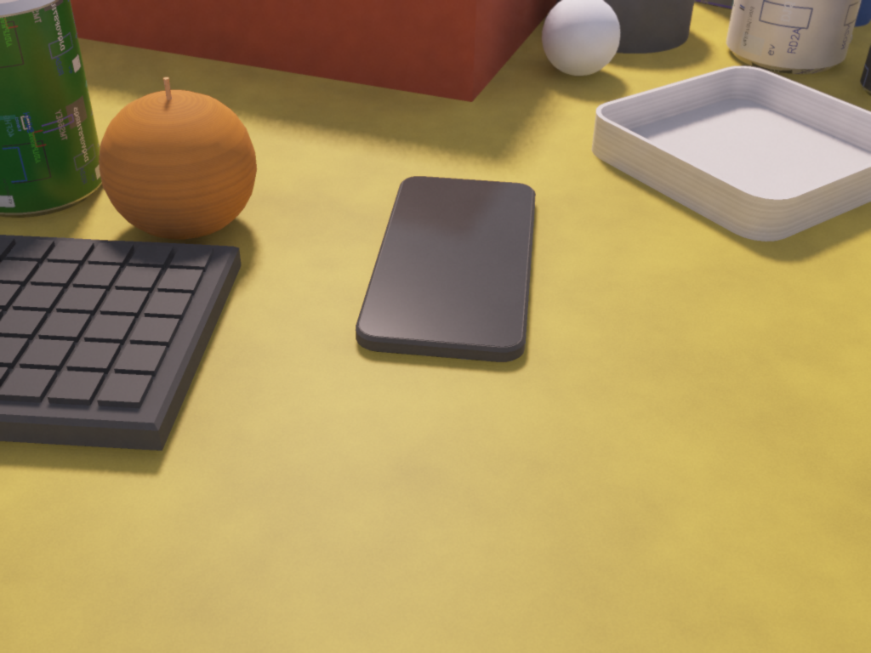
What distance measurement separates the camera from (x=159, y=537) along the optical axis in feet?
1.087

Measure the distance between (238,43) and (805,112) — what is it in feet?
1.254

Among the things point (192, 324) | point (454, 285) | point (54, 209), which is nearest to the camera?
point (192, 324)

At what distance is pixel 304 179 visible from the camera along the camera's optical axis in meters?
0.545

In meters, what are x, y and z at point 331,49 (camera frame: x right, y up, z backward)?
(-0.070, 0.187, -0.653)

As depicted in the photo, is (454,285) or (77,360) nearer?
(77,360)

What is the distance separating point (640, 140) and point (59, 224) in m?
0.316

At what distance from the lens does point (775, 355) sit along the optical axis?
0.421 meters

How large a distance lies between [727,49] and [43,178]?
1.632 ft

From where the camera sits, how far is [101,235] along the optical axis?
0.493 metres

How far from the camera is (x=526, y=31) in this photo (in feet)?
2.407

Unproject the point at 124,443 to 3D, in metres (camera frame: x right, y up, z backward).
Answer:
(-0.116, -0.044, -0.362)

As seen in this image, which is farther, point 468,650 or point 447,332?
point 447,332

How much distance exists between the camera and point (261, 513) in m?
0.341

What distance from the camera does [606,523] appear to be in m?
0.340

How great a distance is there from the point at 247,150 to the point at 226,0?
240 millimetres

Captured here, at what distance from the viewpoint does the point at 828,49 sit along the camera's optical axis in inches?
26.59
